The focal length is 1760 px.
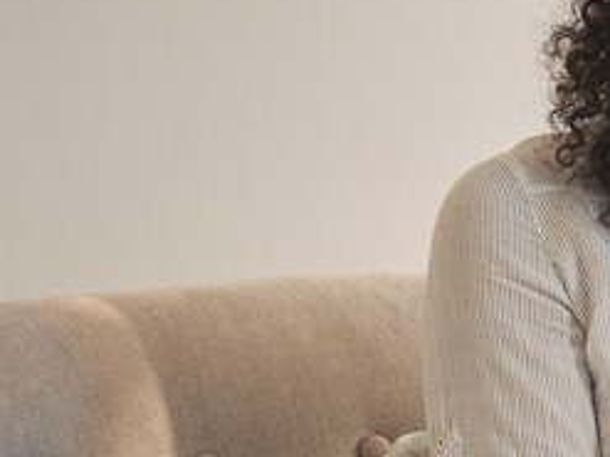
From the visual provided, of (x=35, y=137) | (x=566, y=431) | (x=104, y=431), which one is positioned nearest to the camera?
(x=566, y=431)

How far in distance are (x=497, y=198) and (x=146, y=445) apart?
1.32 ft

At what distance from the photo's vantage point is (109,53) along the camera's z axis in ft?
7.16

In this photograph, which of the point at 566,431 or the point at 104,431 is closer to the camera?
the point at 566,431

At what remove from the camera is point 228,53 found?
220cm

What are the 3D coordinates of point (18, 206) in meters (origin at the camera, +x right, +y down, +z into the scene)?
(-0.34, -0.03, 2.18)

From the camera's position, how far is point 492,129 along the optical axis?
7.49 feet

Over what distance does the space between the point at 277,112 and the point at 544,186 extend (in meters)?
0.87

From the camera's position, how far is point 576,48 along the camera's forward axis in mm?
1498

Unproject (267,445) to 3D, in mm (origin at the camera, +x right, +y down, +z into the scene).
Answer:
(-33, 199, 1613)

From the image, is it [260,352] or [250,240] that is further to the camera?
[250,240]

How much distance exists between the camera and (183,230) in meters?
2.21

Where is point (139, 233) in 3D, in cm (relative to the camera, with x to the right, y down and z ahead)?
(-20, 1, 221)

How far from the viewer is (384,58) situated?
7.34 ft

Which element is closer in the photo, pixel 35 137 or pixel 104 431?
pixel 104 431

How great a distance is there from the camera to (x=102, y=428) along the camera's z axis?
1.53 m

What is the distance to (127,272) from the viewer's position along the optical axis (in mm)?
2212

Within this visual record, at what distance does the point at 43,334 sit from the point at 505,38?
36.5 inches

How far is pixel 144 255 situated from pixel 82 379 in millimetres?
677

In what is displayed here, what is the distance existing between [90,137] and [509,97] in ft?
1.77

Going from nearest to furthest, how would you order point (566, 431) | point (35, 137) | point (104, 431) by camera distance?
point (566, 431)
point (104, 431)
point (35, 137)

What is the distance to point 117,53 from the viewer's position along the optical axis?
218 cm

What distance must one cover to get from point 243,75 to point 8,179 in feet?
1.02
